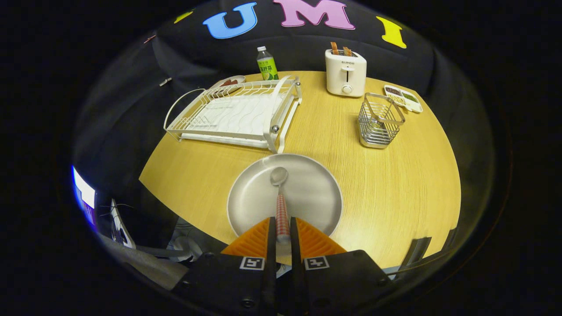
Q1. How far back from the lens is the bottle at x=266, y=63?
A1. 0.361 metres.

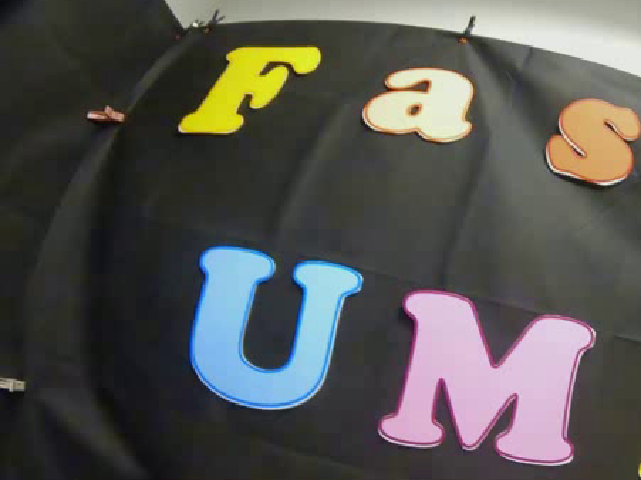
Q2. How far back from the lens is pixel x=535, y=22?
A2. 0.999 metres.

